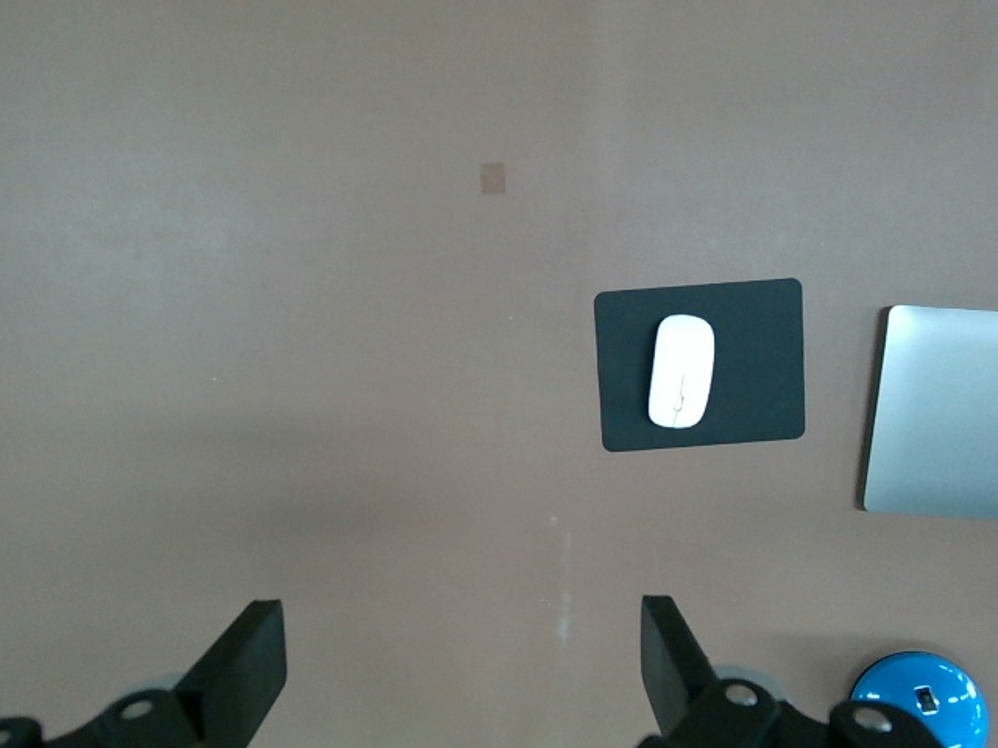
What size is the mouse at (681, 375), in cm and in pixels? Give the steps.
Actual size ≈ 11.0 cm
Endpoints: (676, 427), (688, 315)
Size in pixels = sqrt((688 - 676)^2 + (427 - 315)^2) = 113 px
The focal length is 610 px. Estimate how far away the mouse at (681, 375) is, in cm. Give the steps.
Depth = focal length * actual size / size in pixels = 610 * 11.0 / 113 = 59.4 cm
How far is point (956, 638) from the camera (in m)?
0.637
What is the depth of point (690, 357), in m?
0.589
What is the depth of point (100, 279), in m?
0.609
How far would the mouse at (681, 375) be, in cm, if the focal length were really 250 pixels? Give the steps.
Depth = focal length * actual size / size in pixels = 250 * 11.0 / 113 = 24.3 cm
